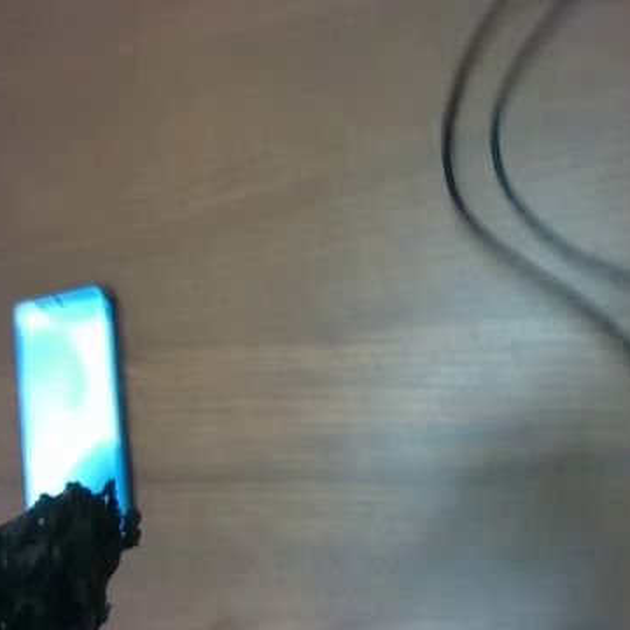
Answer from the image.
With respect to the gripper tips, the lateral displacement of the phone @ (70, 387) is 216 mm left.
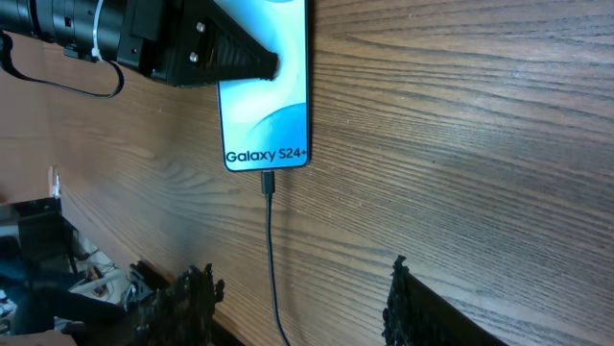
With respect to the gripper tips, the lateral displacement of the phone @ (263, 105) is 37 mm left.
